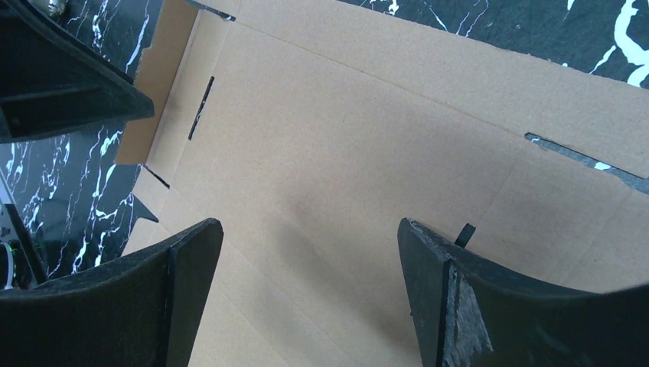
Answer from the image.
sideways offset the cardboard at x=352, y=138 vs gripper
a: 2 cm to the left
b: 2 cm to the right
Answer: b
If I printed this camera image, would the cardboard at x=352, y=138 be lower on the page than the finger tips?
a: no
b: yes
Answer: a
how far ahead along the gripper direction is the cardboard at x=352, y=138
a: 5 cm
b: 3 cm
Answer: a
